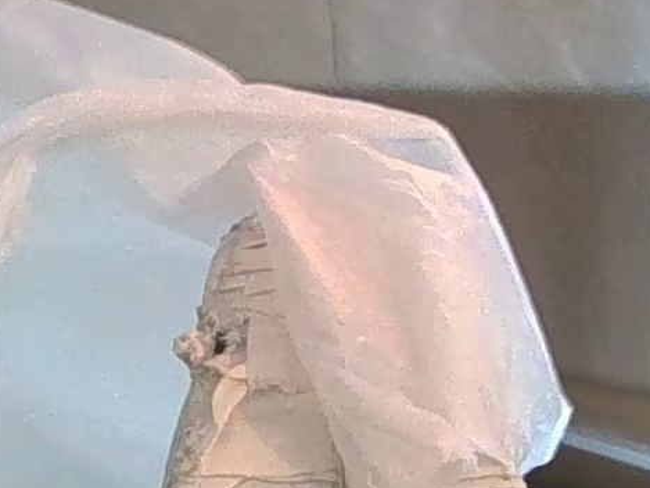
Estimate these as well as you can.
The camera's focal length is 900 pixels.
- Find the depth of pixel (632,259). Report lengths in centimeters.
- 109.9 cm, roughly.
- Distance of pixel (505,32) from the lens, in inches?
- 39.6 in.
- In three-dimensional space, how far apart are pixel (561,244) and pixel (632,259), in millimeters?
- It's about 113 mm.
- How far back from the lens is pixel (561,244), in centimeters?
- 104.3 cm, roughly.
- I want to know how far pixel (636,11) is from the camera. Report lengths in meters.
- Estimated at 1.117 m.
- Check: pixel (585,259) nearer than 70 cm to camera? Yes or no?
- no
